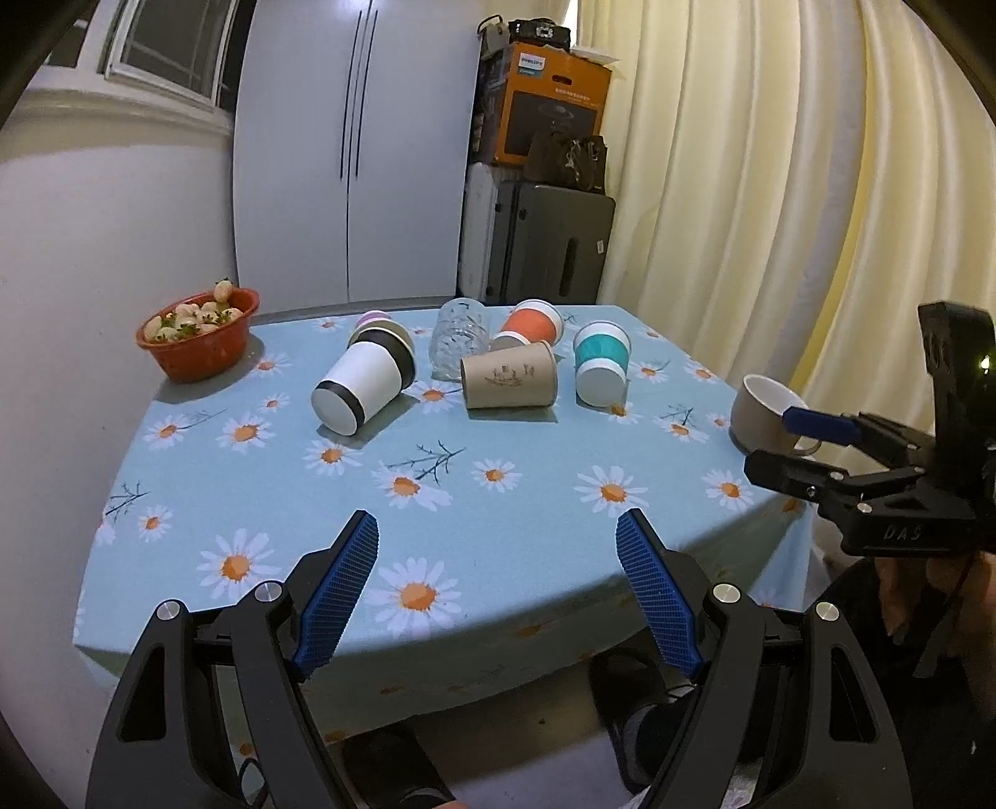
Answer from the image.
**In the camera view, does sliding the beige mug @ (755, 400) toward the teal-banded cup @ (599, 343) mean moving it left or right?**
left

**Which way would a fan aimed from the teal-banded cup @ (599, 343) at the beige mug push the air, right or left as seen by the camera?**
right

